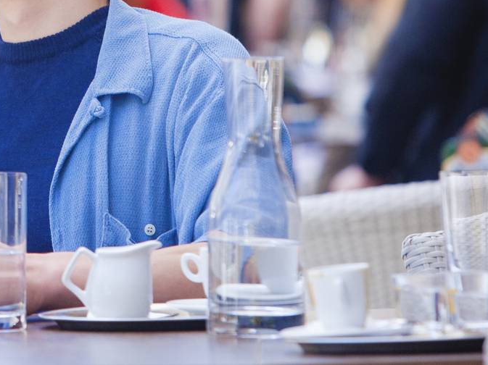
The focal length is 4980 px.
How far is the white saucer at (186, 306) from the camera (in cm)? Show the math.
Endpoints: (159, 308), (207, 308)
Actual size ≈ 4.6 cm
Size in the image = 207 - 159 = 48 px
Distance from the camera = focal length × actual size / size in the image = 4980 × 4.6 / 48 = 477.2 cm
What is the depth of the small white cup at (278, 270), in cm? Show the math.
Endpoints: (275, 239), (275, 294)
Actual size ≈ 5.1 cm
Size in the image = 294 - 239 = 55 px
Distance from the camera = focal length × actual size / size in the image = 4980 × 5.1 / 55 = 461.8 cm
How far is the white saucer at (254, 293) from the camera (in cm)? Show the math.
Endpoints: (216, 293), (302, 292)
Actual size ≈ 8.0 cm
Size in the image = √((302 - 216)² + (293 - 292)²) = 86 px
Distance from the camera = focal length × actual size / size in the image = 4980 × 8.0 / 86 = 463.3 cm
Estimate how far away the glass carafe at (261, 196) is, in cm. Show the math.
Endpoints: (244, 59), (256, 335)
Actual size ≈ 25.4 cm
Size in the image = √((256 - 244)² + (335 - 59)²) = 276 px
Distance from the camera = focal length × actual size / size in the image = 4980 × 25.4 / 276 = 458.3 cm
